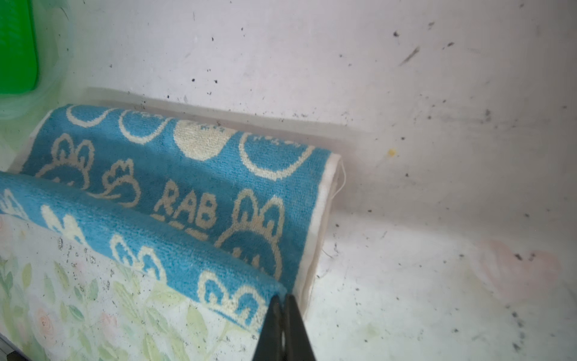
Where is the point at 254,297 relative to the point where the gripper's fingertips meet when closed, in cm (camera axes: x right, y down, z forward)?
(-1.2, -0.3, 0.2)

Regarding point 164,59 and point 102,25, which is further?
point 102,25

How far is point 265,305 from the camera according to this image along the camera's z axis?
95 mm

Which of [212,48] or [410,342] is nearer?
[410,342]

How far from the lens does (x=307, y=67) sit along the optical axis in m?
0.133

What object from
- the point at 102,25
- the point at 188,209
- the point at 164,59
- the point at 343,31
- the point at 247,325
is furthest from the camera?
the point at 102,25

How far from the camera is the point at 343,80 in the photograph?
12.7 centimetres

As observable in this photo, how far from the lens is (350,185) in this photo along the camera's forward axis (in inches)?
5.24

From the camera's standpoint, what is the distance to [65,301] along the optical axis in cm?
29.2

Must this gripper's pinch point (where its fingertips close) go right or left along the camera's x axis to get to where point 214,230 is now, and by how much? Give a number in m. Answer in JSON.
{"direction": "left", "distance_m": 0.045}

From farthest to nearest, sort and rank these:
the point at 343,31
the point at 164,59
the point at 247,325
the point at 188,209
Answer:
the point at 164,59 → the point at 188,209 → the point at 343,31 → the point at 247,325

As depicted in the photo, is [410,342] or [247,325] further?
[410,342]

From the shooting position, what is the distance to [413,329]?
5.17 inches

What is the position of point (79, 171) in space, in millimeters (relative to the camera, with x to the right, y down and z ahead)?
(-175, -16, 173)

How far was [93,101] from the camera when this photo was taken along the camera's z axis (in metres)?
0.212

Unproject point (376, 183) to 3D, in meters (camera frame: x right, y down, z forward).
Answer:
(0.059, -0.004, 0.128)

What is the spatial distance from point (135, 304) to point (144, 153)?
17.8cm

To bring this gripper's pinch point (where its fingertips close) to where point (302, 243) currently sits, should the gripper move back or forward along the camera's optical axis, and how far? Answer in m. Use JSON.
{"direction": "forward", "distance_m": 0.020}

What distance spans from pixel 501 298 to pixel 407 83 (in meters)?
0.124

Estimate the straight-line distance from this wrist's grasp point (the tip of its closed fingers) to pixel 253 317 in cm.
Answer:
1.6

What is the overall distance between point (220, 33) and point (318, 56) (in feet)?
0.259

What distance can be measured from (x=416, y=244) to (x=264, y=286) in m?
0.096

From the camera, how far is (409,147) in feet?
0.391

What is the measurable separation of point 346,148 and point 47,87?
347 millimetres

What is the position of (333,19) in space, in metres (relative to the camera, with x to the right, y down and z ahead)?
(0.031, -0.099, 0.124)

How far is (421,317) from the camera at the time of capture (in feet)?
0.422

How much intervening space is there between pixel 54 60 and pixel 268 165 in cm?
29.3
